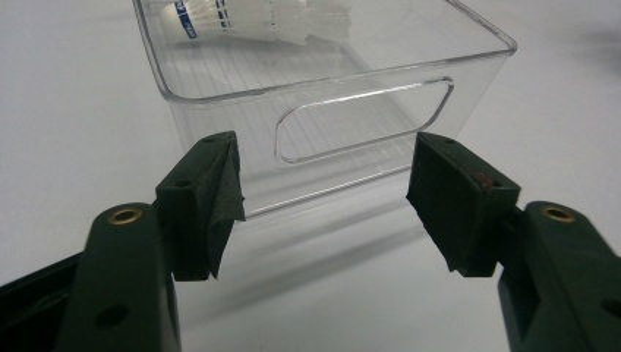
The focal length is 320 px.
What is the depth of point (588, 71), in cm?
31.2
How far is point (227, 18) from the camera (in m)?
0.26
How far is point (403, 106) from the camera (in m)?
0.20
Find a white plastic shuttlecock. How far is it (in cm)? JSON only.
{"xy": [259, 19], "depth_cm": 27.2}
